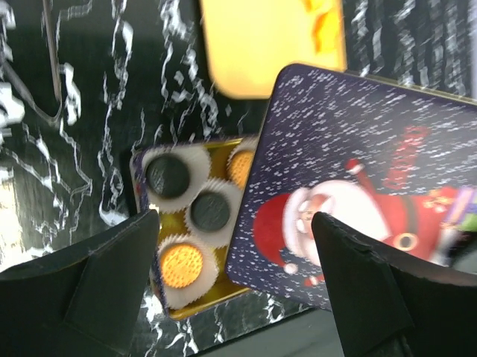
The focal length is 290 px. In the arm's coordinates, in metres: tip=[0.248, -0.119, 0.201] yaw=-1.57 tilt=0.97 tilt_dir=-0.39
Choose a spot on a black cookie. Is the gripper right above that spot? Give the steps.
Black cookie: pixel (168, 175)
Spot straight below the gripper: (156, 199)
Error right in the image ≈ 0.014 m
Error up in the image ≈ 0.025 m
Image right, in the arm's axes = (cos(yaw), sin(yaw)) = (cos(-1.57), sin(-1.57)) = (0.001, -1.000)
Image up, in the arm's axes = (-sin(yaw), cos(yaw)) = (1.000, 0.001)
Move = error right * image right + error up * image up = 0.014 * (0.001, -1.000) + 0.025 * (1.000, 0.001) = (0.025, -0.014) m
New position = tip + move = (0.248, -0.119) + (0.025, -0.014) = (0.273, -0.133) m
Distance to move = sqrt(0.025^2 + (-0.014)^2) = 0.029 m
Lined up (within 0.02 m)? 0.029 >= 0.02, so no
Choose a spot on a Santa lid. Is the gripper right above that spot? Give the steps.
Santa lid: pixel (269, 239)
Spot straight below the gripper: (156, 199)
Error right in the image ≈ 0.050 m
Error up in the image ≈ -0.022 m
Image right, in the arm's axes = (cos(yaw), sin(yaw)) = (cos(-1.57), sin(-1.57)) = (0.001, -1.000)
Image up, in the arm's axes = (-sin(yaw), cos(yaw)) = (1.000, 0.001)
Move = error right * image right + error up * image up = 0.050 * (0.001, -1.000) + (-0.022) * (1.000, 0.001) = (-0.022, -0.050) m
New position = tip + move = (0.248, -0.119) + (-0.022, -0.050) = (0.226, -0.169) m
Distance to move = sqrt((-0.022)^2 + (-0.050)^2) = 0.055 m
Lined up (within 0.02 m)? 0.055 >= 0.02, so no
